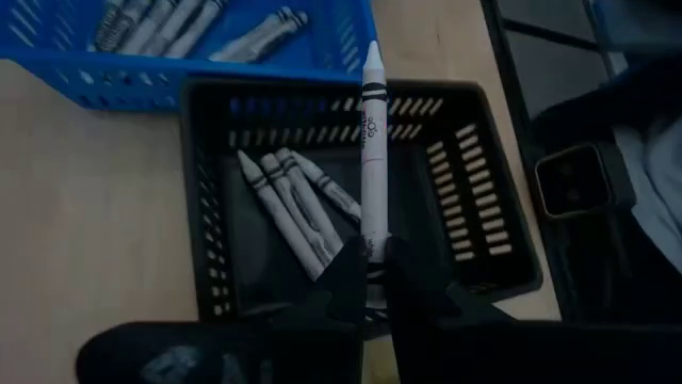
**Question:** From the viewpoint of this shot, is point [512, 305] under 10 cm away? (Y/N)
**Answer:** N

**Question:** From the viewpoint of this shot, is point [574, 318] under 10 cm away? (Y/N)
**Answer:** N

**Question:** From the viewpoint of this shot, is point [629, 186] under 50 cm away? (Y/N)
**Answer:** Y

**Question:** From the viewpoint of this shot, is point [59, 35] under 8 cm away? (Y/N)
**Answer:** N

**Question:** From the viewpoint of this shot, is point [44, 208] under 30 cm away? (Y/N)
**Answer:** Y

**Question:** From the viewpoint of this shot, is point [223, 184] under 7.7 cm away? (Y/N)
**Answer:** N

